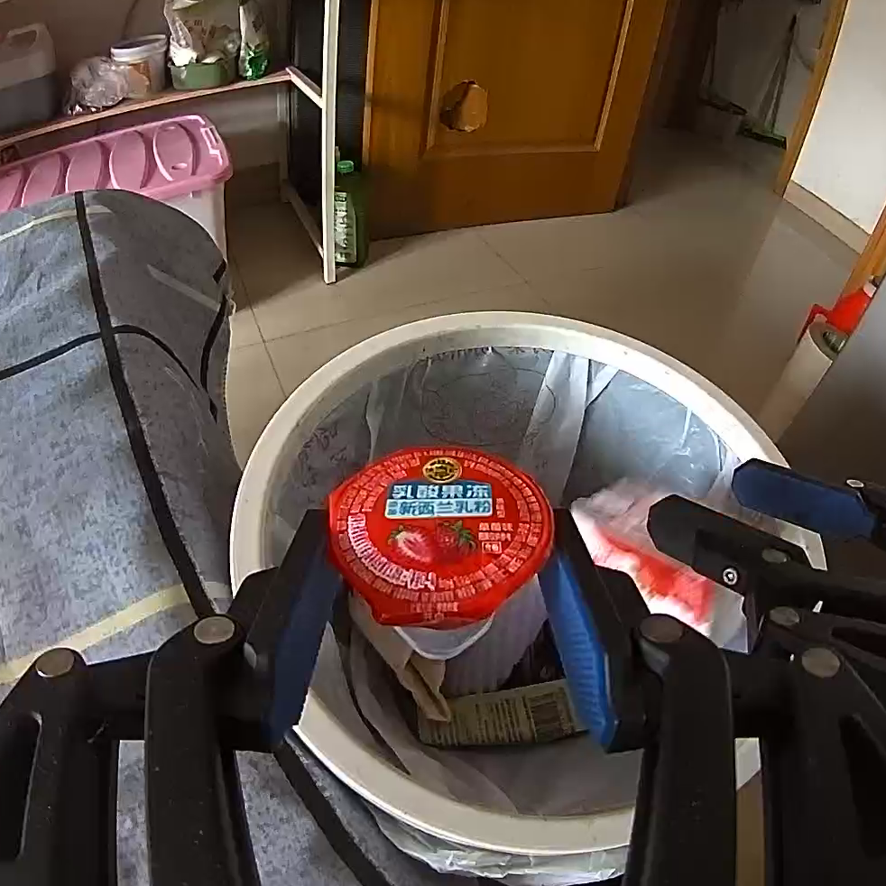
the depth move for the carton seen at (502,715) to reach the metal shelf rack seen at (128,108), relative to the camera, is farther
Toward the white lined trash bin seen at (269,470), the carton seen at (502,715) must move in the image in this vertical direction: up.
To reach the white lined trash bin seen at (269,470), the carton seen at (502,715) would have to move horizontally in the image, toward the left.
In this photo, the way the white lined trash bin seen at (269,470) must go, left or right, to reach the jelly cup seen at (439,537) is right.
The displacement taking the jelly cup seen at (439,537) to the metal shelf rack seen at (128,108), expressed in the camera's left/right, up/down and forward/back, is 0.637 m to the left, 0.581 m up and 0.791 m forward.
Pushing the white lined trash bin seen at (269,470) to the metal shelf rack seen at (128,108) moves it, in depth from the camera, farther
